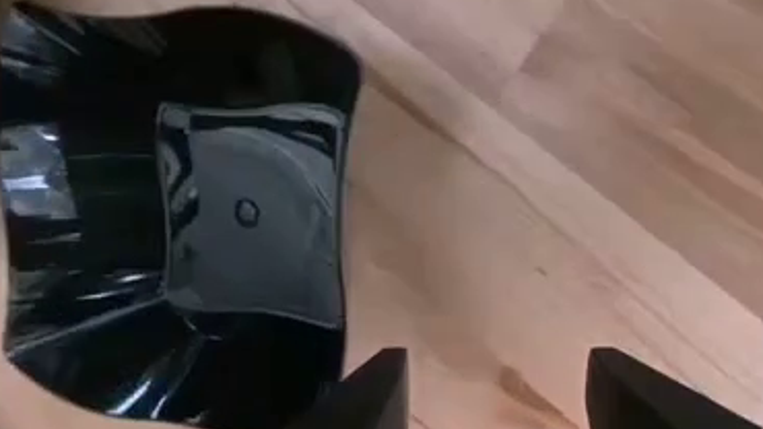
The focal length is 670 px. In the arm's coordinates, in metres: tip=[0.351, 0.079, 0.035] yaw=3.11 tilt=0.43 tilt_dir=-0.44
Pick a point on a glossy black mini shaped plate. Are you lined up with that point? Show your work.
Glossy black mini shaped plate: pixel (176, 114)
Spot straight below the gripper: (560, 309)
Error right in the image ~ -0.089 m
Error up in the image ~ 0.042 m
Image right, in the arm's axes = (cos(yaw), sin(yaw)) = (cos(3.11), sin(3.11)) = (-1.000, 0.032)
Image up, in the arm's axes = (-sin(yaw), cos(yaw)) = (-0.032, -1.000)
Move = error right * image right + error up * image up = -0.089 * (-1.000, 0.032) + 0.042 * (-0.032, -1.000) = (0.088, -0.045) m
Target = tip + move = (0.351, 0.079) + (0.088, -0.045) = (0.439, 0.034) m
Distance to move = sqrt(0.088**2 + (-0.045)**2) = 0.099 m
Lined up (within 0.02 m)? 0.099 >= 0.02, so no
